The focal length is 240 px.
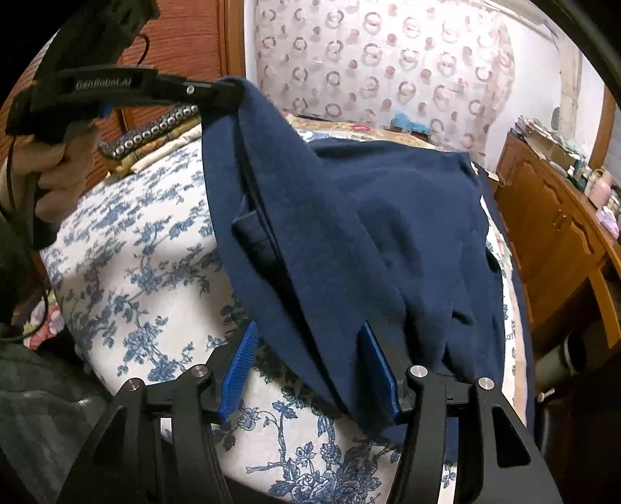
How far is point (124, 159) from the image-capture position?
319 mm

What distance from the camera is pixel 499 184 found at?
4.700 feet

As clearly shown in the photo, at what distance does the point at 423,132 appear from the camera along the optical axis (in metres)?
1.49

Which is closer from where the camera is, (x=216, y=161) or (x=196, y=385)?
(x=196, y=385)

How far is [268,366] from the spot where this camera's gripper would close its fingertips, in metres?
0.05

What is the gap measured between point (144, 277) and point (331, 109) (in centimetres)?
212.9

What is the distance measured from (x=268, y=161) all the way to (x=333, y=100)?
6.929ft

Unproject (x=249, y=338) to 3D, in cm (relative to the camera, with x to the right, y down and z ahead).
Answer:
(-2.7, 3.2, 10.0)

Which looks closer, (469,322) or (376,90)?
(469,322)

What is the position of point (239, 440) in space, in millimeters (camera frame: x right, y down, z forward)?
(-43, 107, 114)

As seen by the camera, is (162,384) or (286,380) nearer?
(162,384)

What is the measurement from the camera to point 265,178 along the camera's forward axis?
0.384 ft

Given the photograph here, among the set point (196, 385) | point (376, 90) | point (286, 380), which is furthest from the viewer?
point (376, 90)

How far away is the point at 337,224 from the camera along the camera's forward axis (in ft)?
0.39

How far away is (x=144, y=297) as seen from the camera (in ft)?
0.57

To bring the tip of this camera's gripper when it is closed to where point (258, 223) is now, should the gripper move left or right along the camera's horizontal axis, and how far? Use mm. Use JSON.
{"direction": "left", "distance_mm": 27}

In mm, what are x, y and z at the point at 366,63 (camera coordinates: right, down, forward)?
(447, -1611, 1382)

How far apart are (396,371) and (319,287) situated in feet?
0.18

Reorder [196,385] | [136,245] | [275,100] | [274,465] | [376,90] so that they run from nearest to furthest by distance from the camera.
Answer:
[196,385], [274,465], [136,245], [376,90], [275,100]

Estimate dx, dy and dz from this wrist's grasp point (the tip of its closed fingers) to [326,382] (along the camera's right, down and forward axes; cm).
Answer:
(0.8, 2.6, -1.2)

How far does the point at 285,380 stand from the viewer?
0.471ft

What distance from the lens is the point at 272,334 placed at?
11.8 cm

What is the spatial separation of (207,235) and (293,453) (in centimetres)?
20.5

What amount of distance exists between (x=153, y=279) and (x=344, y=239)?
0.17m

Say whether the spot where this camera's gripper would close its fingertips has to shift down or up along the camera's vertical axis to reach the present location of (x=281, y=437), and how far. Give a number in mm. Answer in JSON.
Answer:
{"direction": "down", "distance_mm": 68}

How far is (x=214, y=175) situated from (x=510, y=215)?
6.091 feet

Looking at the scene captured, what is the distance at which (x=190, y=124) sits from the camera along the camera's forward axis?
15.89 inches
